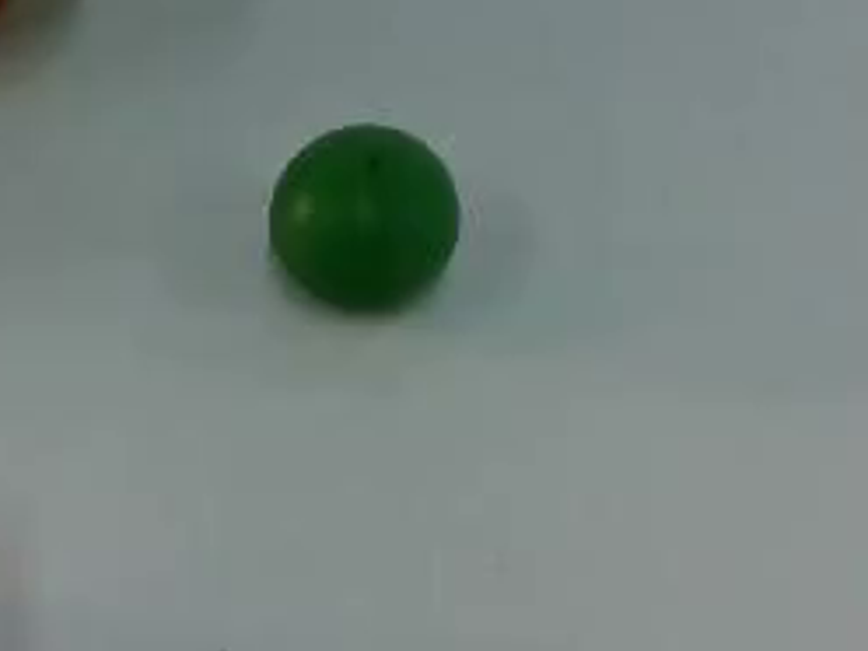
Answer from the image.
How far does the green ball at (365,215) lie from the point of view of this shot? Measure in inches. 19.0 in.
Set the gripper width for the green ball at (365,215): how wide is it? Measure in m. 0.045 m.
